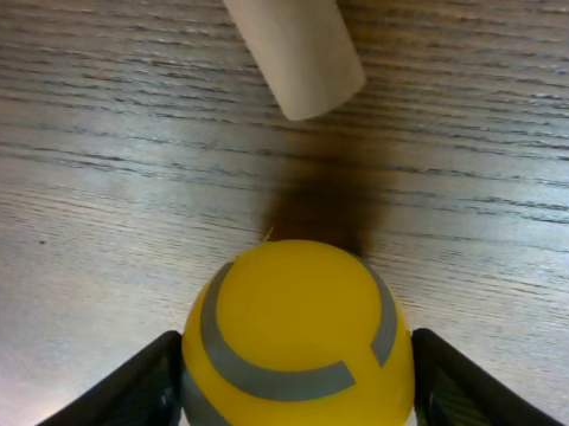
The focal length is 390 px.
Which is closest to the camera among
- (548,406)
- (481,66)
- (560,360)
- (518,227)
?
(481,66)

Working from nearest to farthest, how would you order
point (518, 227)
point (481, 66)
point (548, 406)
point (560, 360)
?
1. point (481, 66)
2. point (518, 227)
3. point (560, 360)
4. point (548, 406)

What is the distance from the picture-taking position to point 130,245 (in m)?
0.131

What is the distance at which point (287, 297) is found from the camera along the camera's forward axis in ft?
0.261

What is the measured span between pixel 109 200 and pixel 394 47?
3.54 inches

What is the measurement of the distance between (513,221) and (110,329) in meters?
0.172

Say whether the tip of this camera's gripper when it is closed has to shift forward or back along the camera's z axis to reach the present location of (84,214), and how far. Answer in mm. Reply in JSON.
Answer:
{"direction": "forward", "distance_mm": 29}

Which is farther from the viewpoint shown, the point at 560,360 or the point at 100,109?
the point at 560,360

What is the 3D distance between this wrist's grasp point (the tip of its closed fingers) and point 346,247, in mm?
31

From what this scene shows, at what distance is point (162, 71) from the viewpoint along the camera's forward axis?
82 millimetres

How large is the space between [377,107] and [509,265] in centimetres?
5.9

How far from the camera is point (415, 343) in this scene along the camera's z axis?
0.090 meters

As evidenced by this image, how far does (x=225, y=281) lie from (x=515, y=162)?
0.220 feet

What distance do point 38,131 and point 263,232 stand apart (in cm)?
6.5

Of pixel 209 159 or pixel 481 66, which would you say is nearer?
pixel 481 66

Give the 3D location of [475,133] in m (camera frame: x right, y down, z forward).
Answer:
(0.039, -0.016, 0.076)

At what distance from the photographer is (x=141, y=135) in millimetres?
96

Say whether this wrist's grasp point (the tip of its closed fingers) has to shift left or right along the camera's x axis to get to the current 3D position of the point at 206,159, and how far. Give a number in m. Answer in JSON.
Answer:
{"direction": "left", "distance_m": 0.023}

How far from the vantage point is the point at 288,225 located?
0.107 metres

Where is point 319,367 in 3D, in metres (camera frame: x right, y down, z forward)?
(0.007, 0.029, 0.073)

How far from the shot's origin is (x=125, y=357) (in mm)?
204

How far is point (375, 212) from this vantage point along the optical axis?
0.097 meters

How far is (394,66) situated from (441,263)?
0.190 ft

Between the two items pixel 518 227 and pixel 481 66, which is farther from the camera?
pixel 518 227

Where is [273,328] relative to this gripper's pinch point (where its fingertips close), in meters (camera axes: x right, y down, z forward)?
(-0.006, -0.011, -0.019)

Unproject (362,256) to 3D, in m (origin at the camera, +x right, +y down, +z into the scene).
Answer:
(0.022, 0.012, 0.109)

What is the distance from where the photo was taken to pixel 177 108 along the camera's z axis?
8.8 cm
